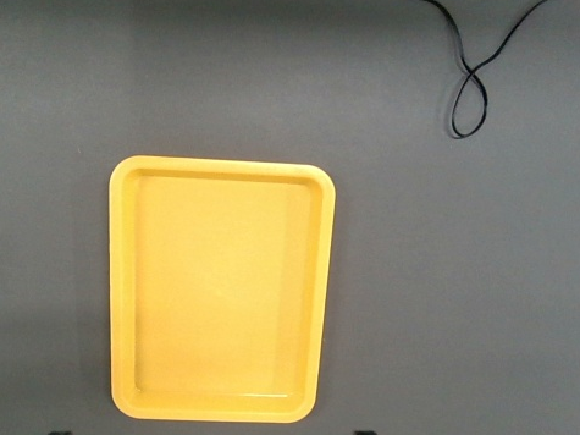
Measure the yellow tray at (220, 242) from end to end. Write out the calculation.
Actual size ≈ 33.1 cm
Edge pixels: (213, 419), (223, 160)
Size in pixels = sqrt((223 - 213)^2 + (419 - 160)^2) = 259 px
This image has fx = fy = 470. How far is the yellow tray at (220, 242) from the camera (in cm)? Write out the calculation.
Depth = focal length * actual size / size in pixels = 470 * 33.1 / 259 = 60.1 cm
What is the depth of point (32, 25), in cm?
53.2
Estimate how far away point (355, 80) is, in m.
0.555
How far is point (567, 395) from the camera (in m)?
0.656
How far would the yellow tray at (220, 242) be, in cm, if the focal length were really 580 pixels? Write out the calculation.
Depth = focal length * actual size / size in pixels = 580 * 33.1 / 259 = 74.1 cm
